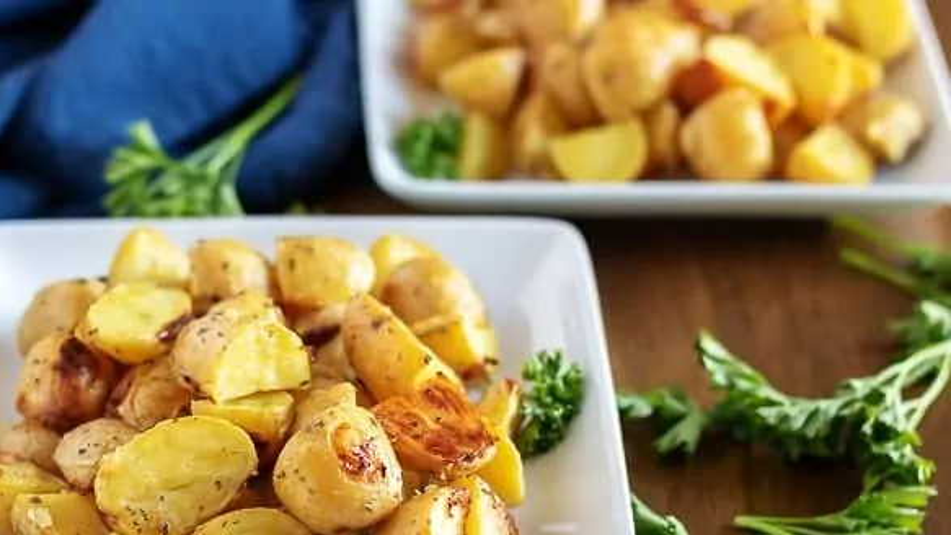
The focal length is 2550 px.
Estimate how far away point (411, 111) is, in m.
0.876
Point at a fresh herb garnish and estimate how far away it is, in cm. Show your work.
Location: (188, 175)
Endpoints: (105, 206), (299, 85)
Size in the image = √((299 - 105)² + (206 - 85)²) = 229 px
Actual size ≈ 7.3 cm
Depth = focal length · actual size / size in the image = 2550 · 7.3 / 229 = 81.3 cm
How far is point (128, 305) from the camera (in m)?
0.696
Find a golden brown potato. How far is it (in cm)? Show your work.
Location: (173, 478)
Endpoints: (101, 514), (250, 439)
Size in the image = √((250 - 101)² + (514 - 439)²) = 167 px
Actual size ≈ 4.3 cm
Depth = focal length · actual size / size in the image = 2550 · 4.3 / 167 = 65.7 cm
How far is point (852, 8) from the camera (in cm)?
87.3
